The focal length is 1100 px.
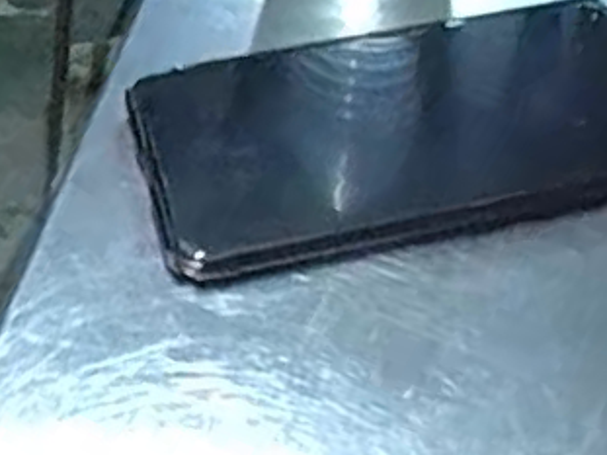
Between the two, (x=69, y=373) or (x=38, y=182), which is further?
(x=38, y=182)

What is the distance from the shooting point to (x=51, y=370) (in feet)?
0.935

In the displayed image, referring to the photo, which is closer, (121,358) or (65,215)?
(121,358)

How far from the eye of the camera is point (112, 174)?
0.329 m

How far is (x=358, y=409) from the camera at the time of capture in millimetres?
279

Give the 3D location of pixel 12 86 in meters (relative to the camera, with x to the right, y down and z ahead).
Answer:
(-0.406, -0.196, 1.536)

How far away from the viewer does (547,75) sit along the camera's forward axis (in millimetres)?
348

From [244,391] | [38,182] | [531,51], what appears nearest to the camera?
[244,391]

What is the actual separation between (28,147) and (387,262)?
1.130 metres

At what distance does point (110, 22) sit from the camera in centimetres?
165.2

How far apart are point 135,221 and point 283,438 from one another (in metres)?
0.081

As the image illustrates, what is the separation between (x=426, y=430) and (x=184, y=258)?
0.262 feet

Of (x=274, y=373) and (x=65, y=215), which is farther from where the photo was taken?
(x=65, y=215)

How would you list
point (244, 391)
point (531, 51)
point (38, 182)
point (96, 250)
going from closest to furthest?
1. point (244, 391)
2. point (96, 250)
3. point (531, 51)
4. point (38, 182)

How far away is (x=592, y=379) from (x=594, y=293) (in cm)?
2.7

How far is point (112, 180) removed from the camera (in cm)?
32.7

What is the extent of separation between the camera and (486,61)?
14.22 inches

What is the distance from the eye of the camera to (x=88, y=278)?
304mm

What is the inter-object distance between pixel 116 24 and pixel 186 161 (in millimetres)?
1330

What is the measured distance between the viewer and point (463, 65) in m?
0.361

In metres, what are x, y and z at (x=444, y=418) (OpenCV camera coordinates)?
(0.036, 0.049, 0.280)

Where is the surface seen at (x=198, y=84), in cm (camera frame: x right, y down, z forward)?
(-3.3, -4.5, 34.5)
